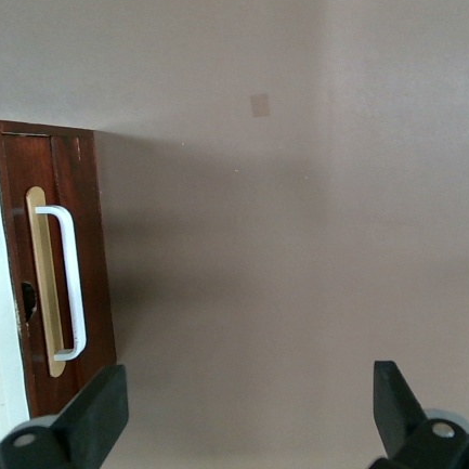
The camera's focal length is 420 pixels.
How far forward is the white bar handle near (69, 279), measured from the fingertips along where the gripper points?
~27.2 cm

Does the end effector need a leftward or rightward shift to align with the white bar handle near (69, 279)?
Left

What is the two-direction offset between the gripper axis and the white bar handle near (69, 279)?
Left 20.6 cm, then down 6.1 cm

